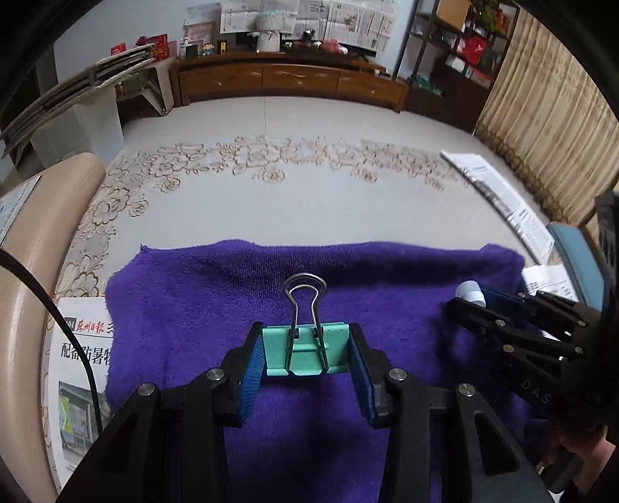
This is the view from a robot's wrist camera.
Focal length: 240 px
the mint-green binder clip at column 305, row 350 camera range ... 4in
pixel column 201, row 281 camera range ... 5in
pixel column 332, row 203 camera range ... 9in
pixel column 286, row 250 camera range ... 6in
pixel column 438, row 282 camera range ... 7in
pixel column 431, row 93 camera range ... 57in
